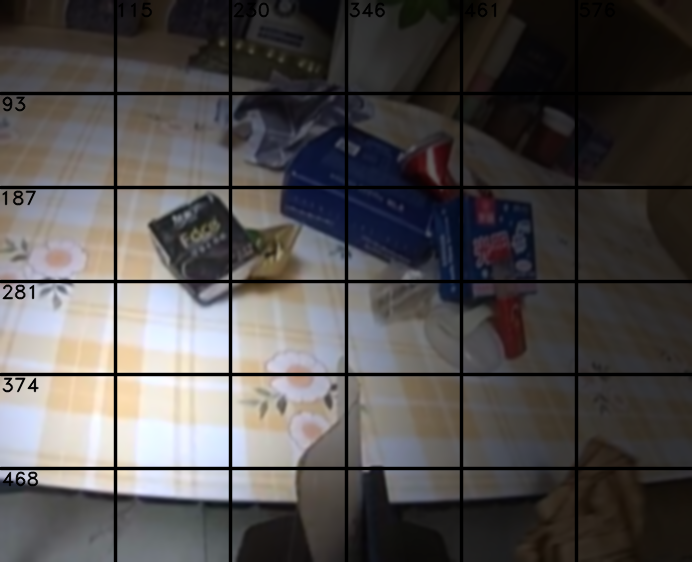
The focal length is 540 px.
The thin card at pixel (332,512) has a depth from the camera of 9.0 centimeters.
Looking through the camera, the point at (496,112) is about 87.3 centimeters away.
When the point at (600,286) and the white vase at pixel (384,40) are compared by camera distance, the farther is the white vase at pixel (384,40).
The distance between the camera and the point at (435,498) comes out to 27.7 centimeters.
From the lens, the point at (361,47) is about 70.8 centimeters away.
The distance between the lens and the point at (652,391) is 46.0 centimeters.
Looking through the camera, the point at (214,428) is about 26.0 centimeters away.
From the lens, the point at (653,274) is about 71.7 centimeters away.
